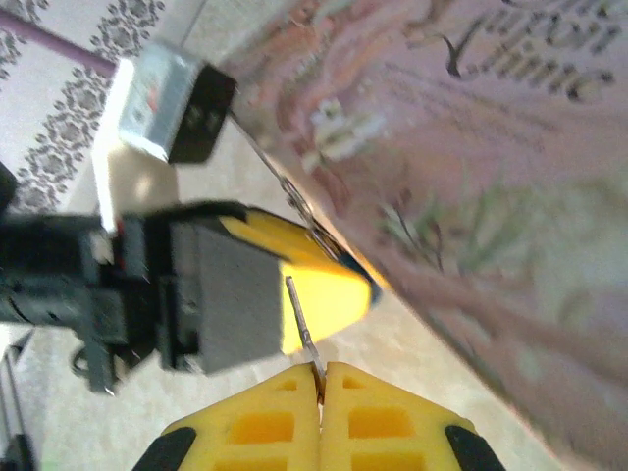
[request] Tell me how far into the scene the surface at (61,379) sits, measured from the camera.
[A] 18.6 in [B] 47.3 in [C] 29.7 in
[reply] [A] 18.6 in
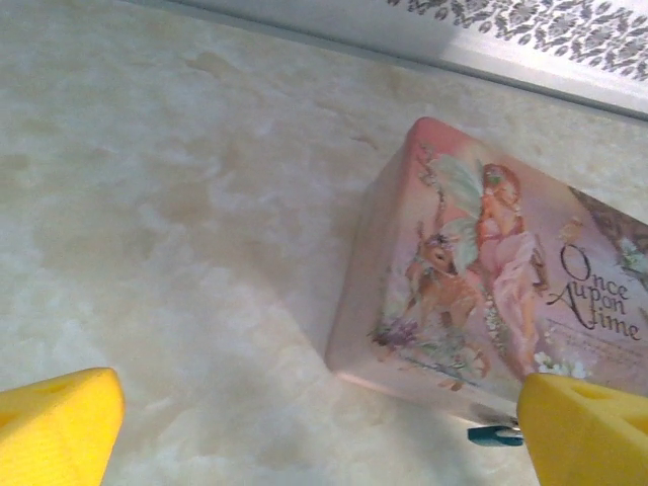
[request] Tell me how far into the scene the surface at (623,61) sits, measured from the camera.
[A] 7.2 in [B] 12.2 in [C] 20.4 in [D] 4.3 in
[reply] [C] 20.4 in
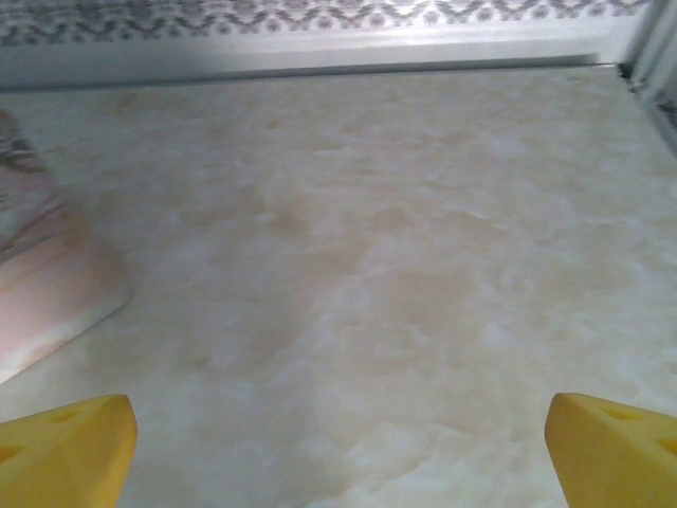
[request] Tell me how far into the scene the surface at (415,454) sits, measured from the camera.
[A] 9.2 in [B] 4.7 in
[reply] [A] 9.2 in
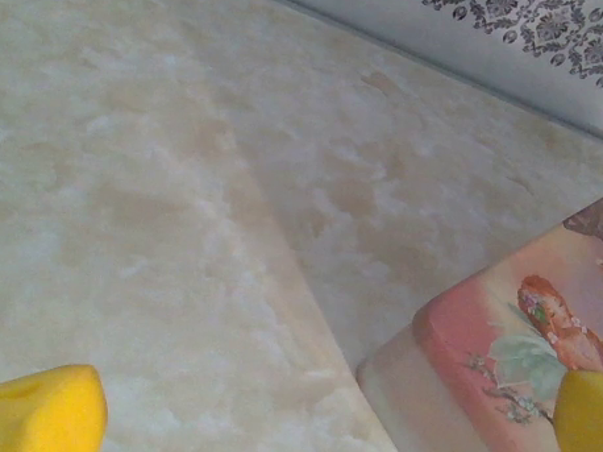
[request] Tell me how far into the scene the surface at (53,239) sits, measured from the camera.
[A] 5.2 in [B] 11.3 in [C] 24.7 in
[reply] [B] 11.3 in
